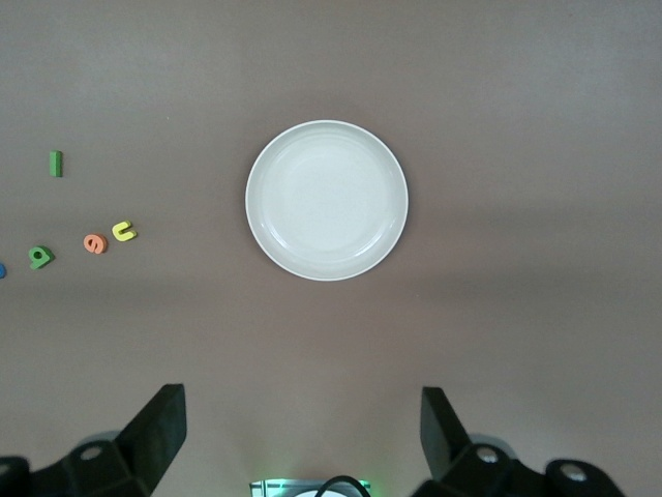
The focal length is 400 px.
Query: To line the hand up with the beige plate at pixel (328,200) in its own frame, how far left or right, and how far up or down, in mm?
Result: Move the gripper 8 mm right and 82 mm up.
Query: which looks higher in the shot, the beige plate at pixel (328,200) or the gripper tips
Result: The beige plate at pixel (328,200) is higher in the shot.
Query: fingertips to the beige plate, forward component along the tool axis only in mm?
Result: About 356 mm along the axis.
